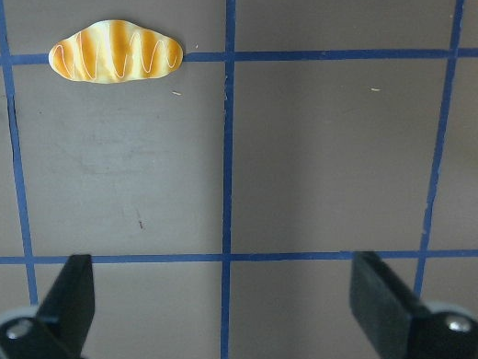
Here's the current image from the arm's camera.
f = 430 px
Question: At what distance from the camera does the bread roll appear? Answer in a sentence.
Answer: The bread roll sits 42.5 centimetres from the camera.

Question: gripper aperture needed for the bread roll? Answer in a sentence.
Answer: The real-world width of the bread roll is close to 6.1 centimetres.

Question: The bread roll: how long? Answer in a sentence.
Answer: At full length, the bread roll measures close to 13.5 centimetres.

